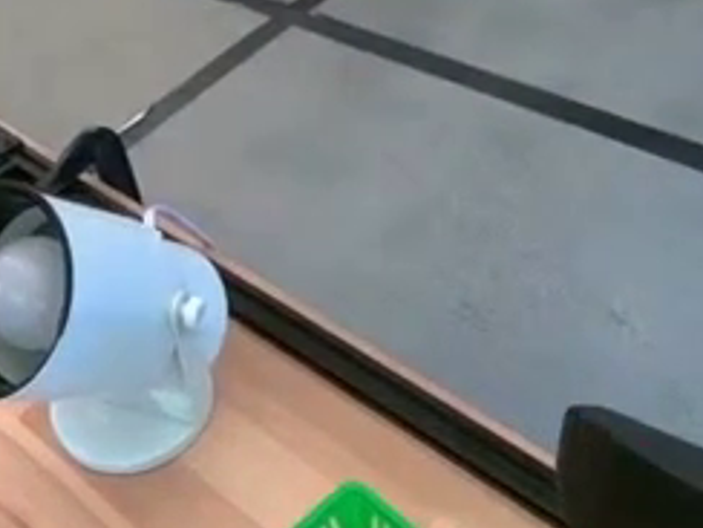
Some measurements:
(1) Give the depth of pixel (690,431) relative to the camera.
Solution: ~154.5 centimeters
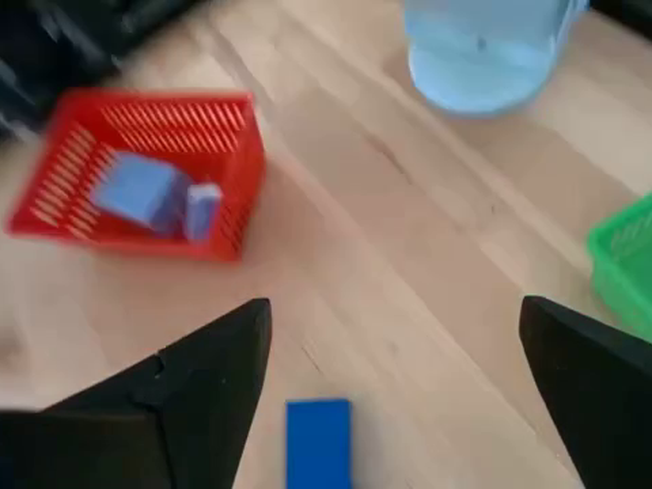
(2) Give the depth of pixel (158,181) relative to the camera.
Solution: ~31.2 centimeters
